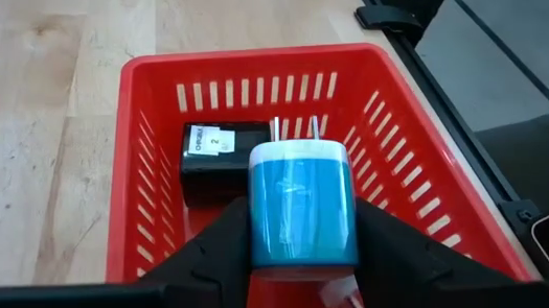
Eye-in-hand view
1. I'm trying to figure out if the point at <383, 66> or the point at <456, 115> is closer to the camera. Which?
That's the point at <383, 66>.
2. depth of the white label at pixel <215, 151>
139 millimetres.
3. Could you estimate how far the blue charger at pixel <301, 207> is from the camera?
The camera is 87 millimetres from the blue charger at pixel <301, 207>.
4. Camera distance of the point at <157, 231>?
Around 118 millimetres.
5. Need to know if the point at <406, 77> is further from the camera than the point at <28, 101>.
yes
